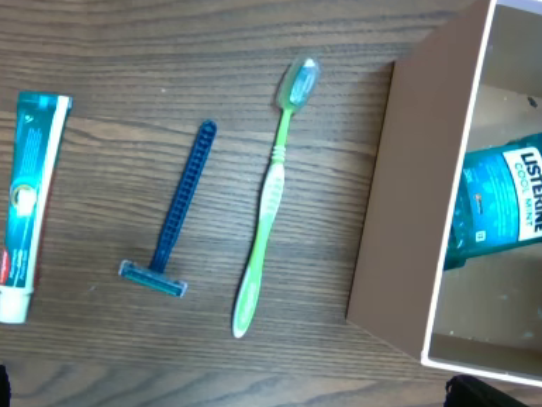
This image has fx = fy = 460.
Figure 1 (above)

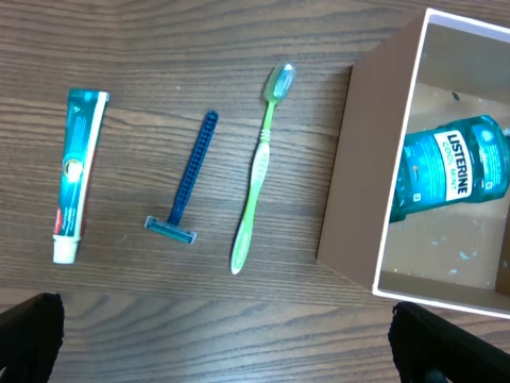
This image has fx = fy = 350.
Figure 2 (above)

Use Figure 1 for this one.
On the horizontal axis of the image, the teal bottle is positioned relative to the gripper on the right.
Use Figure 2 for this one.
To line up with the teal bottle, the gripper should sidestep right.
